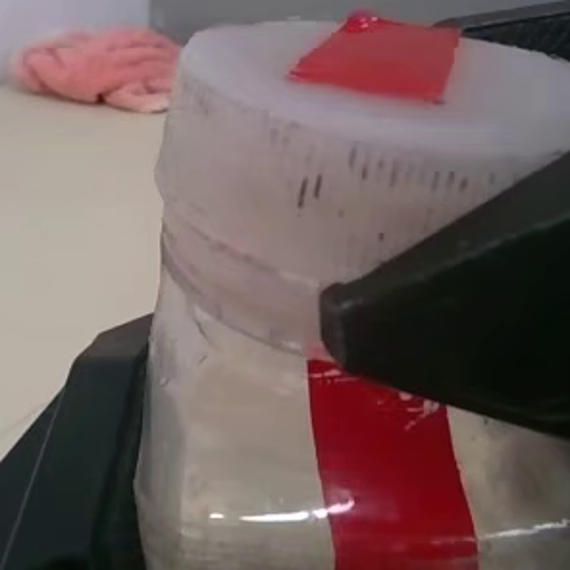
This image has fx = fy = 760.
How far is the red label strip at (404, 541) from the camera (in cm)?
5.9
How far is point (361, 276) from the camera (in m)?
0.059
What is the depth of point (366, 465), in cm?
6.1
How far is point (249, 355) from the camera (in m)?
0.066
